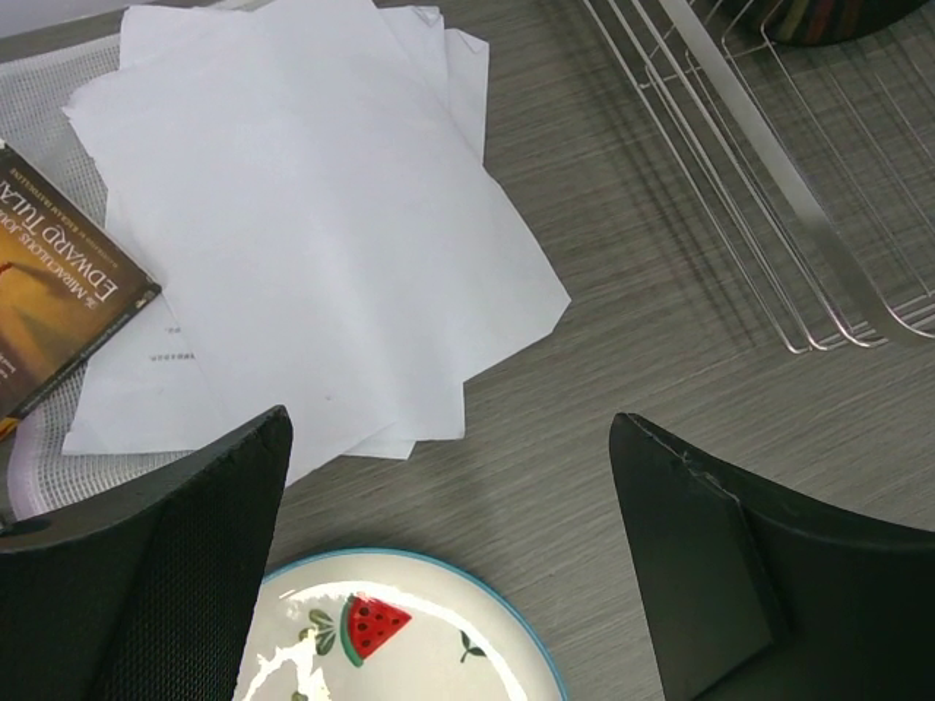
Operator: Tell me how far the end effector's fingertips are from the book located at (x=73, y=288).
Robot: Approximately 277 millimetres.
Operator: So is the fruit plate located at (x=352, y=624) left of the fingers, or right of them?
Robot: Easy: left.
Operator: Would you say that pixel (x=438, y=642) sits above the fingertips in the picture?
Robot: No.
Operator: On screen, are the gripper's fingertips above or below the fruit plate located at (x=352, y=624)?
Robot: The gripper's fingertips appear above the fruit plate located at (x=352, y=624) in the camera image.
